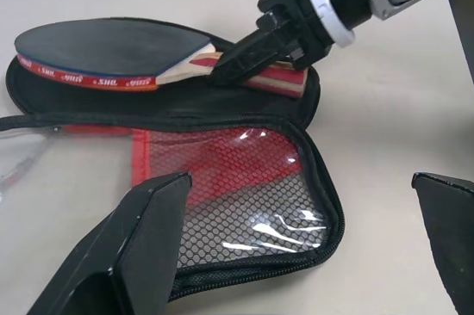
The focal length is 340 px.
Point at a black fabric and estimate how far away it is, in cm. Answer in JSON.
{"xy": [37, 95], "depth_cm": 26.5}
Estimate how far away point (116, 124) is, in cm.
24.5
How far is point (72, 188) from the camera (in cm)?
22.0
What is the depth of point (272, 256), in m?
0.179
